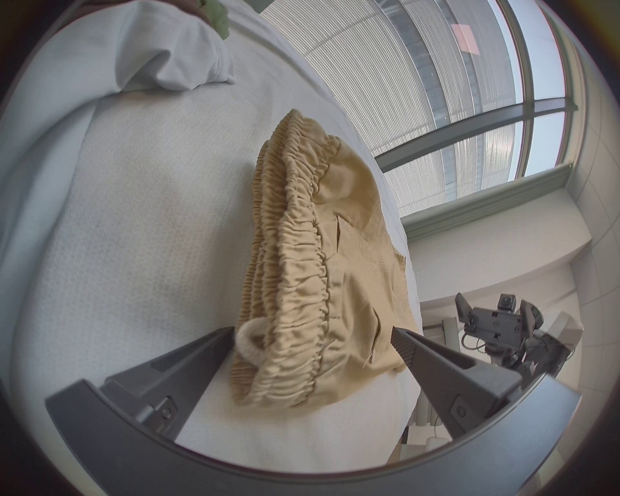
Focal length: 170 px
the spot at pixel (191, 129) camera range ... 7.7 centimetres
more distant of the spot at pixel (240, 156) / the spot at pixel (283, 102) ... The spot at pixel (283, 102)
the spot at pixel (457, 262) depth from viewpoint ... 148.2 centimetres
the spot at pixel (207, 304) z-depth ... 6.7 centimetres
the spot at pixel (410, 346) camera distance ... 6.8 centimetres
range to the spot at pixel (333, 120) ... 35.4 centimetres
